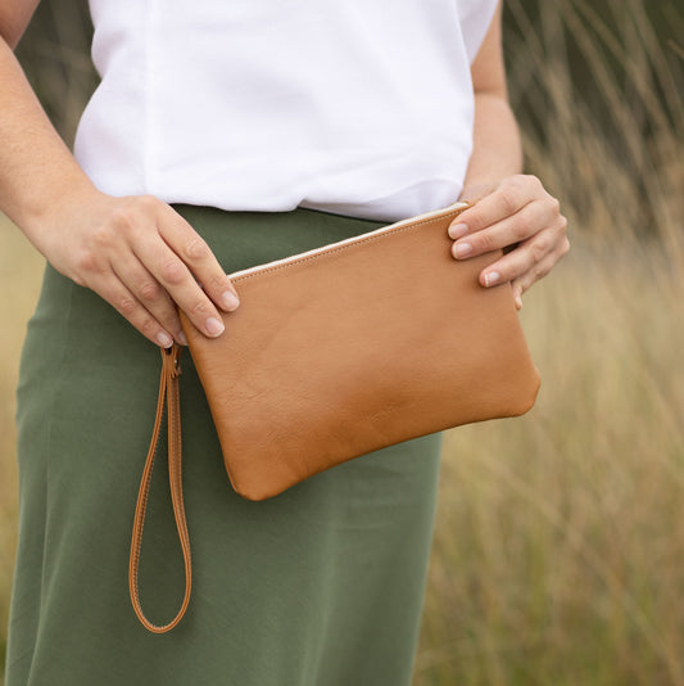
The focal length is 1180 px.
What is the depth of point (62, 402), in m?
0.860
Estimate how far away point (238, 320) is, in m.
0.806
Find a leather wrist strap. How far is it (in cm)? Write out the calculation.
Location: (175, 486)
Edge pixels: (154, 632), (175, 344)
Apparent size = sqrt((175 - 154)**2 + (632 - 344)**2) = 289 px
Real size ~ 20.0 cm
Depth = focal length * real size / apparent size = 1180 * 20.0 / 289 = 81.7 cm
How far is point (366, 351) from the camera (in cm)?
84.6
